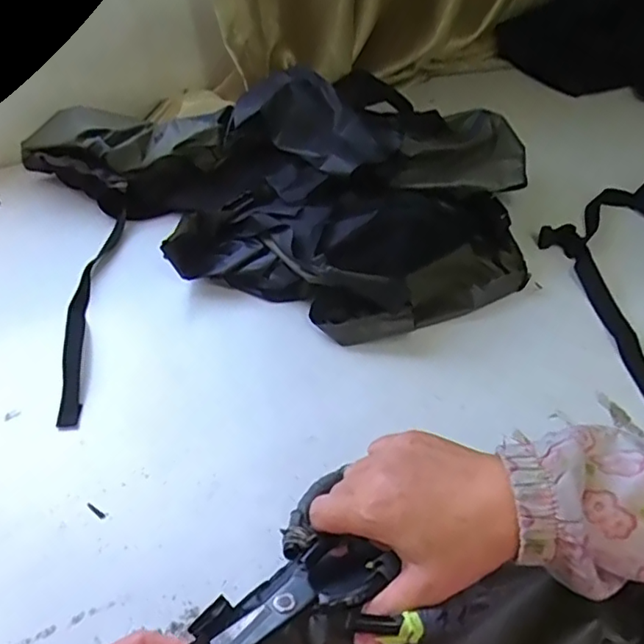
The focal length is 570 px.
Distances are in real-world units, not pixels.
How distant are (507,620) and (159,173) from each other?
0.651 meters

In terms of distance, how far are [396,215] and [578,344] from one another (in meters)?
0.245

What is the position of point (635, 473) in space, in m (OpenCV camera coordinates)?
(0.170, 0.082, 0.310)

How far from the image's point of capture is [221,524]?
1.621 feet

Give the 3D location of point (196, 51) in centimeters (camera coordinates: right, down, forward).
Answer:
(-19.6, -42.2, 89.7)

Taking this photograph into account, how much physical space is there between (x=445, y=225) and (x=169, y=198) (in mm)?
371

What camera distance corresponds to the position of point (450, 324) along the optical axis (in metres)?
0.634

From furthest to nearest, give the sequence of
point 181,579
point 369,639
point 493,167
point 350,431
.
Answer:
point 493,167 > point 350,431 > point 181,579 > point 369,639

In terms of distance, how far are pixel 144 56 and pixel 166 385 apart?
22.56 inches

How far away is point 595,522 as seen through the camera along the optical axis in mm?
296

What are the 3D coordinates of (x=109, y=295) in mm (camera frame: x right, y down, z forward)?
(-253, -31, 681)

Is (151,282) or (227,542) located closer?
(227,542)

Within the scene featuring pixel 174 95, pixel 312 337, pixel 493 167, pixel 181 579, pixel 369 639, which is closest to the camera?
pixel 369 639

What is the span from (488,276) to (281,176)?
0.281 metres

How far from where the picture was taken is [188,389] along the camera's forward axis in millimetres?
587

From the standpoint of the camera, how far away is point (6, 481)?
526 mm

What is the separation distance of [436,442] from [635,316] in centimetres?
46.3

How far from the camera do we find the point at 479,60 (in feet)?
3.515

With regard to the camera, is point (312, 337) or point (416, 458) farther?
point (312, 337)

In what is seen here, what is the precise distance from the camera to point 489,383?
0.590 metres

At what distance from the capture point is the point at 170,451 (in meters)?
0.545

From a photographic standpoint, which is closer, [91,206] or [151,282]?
[151,282]

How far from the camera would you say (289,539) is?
0.352m
